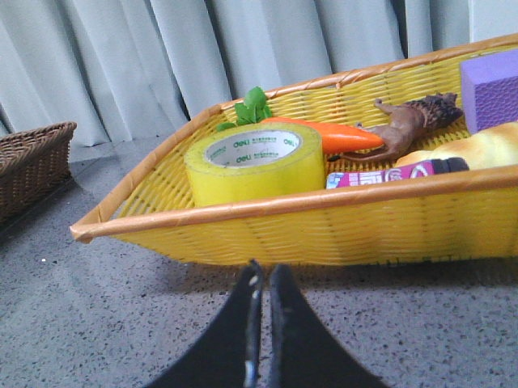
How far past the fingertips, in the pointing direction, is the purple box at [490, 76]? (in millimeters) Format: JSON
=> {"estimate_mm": 216}
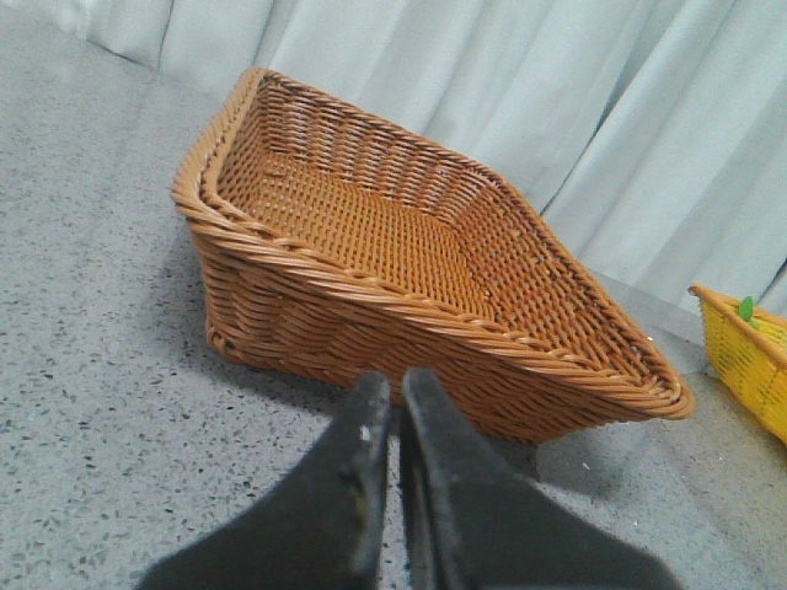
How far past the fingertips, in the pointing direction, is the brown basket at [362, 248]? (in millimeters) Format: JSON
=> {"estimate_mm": 277}
